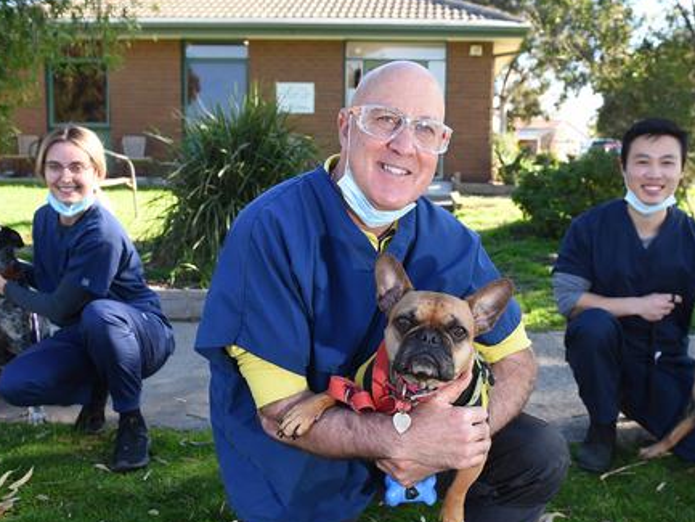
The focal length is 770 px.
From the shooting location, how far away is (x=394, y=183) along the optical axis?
2527mm

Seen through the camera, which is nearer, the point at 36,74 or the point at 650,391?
the point at 650,391

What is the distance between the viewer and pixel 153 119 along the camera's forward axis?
18.4 metres

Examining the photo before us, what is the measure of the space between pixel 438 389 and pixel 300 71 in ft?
52.6

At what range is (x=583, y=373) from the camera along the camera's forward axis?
3739 millimetres

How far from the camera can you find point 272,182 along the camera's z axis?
7.70 meters

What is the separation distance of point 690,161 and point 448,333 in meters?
8.18

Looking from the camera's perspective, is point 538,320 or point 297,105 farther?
point 297,105

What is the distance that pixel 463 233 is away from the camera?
2.81 metres

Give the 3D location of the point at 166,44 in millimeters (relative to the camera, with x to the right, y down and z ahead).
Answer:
(-4139, -4966, 17999)

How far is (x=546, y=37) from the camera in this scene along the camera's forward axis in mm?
27947

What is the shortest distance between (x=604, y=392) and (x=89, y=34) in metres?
7.07

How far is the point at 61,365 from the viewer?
387 centimetres

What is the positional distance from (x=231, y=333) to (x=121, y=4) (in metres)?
8.78

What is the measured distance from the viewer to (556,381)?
5110 millimetres

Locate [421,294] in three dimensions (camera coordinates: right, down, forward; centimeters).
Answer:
(23, 10, 235)

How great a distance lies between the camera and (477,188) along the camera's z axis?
16404mm

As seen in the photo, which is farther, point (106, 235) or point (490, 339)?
point (106, 235)

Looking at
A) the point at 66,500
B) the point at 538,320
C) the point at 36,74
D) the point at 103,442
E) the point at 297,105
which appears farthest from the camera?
the point at 297,105

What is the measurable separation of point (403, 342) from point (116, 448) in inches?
85.5

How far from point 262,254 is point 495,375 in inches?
37.5

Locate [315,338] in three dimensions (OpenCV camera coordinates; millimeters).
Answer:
(-103, 250, 2492)

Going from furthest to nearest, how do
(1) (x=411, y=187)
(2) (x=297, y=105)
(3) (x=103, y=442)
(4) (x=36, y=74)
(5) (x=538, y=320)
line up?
(2) (x=297, y=105) → (4) (x=36, y=74) → (5) (x=538, y=320) → (3) (x=103, y=442) → (1) (x=411, y=187)
